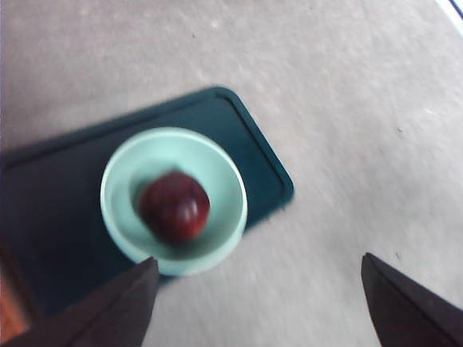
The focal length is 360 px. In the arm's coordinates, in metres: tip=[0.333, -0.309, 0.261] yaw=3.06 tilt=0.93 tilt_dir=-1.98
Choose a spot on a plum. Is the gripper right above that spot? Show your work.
Plum: at (176, 207)
Where the gripper would land: (155, 336)
Offset right in the picture ≈ -0.007 m, ignoring height (the point only appears right of the landing spot because of the viewpoint)
Offset up in the picture ≈ 0.091 m
Picture right, in the arm's axes = (cos(yaw), sin(yaw)) = (cos(3.06), sin(3.06)) = (-0.997, 0.082)
Picture up, in the arm's axes = (-sin(yaw), cos(yaw)) = (-0.082, -0.997)
Move = offset right × picture right + offset up × picture up = -0.007 × (-0.997, 0.082) + 0.091 × (-0.082, -0.997) = (0.000, -0.091) m
New position = tip + move = (0.333, -0.309) + (0.000, -0.091) = (0.333, -0.400) m
Length of the move = √(0.000² + (-0.091)²) = 0.091 m
Lined up (within 0.02 m)? 0.091 ≥ 0.02, so no
